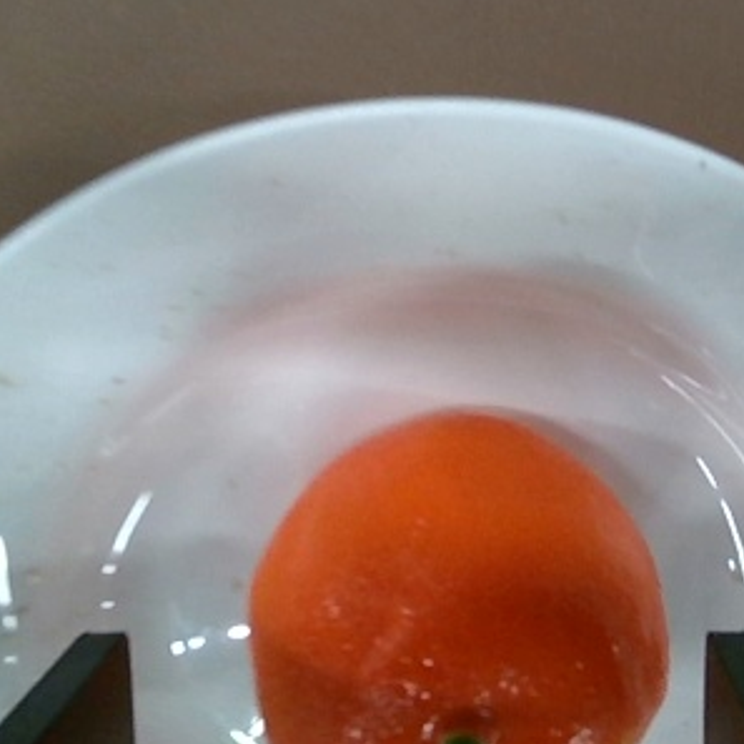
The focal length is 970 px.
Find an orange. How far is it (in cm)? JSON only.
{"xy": [459, 627], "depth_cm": 14.6}
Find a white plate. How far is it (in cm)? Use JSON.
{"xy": [76, 452], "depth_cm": 18.0}
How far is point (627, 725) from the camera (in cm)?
15.4
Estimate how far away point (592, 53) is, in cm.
18.1
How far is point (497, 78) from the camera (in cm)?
18.1
